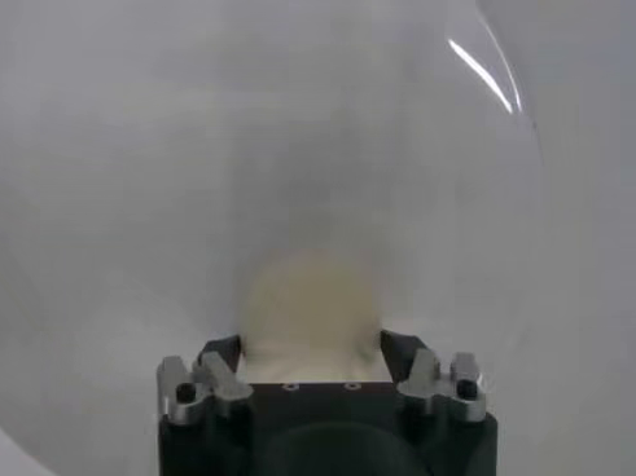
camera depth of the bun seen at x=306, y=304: 19.9 centimetres
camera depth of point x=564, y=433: 30.5 centimetres
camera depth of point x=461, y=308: 26.3 centimetres
